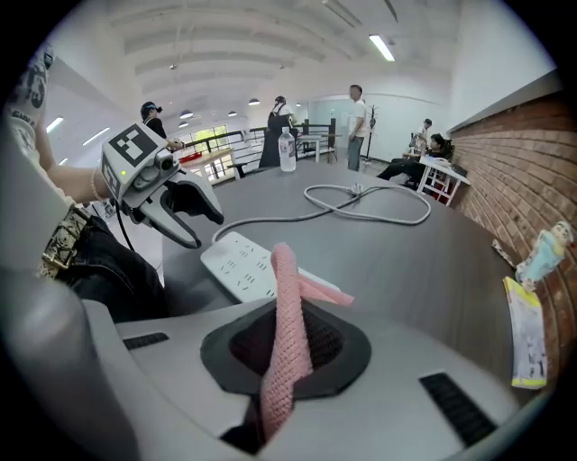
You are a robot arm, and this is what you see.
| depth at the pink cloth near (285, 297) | 8.8 cm |
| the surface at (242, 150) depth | 288.2 cm |
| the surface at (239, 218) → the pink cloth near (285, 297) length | 30.7 cm |
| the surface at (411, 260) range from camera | 21.2 cm |
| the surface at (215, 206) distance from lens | 20.4 cm |
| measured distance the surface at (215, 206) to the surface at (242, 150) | 339.4 cm |
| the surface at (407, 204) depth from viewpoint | 36.5 cm |
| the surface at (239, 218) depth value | 35.3 cm |
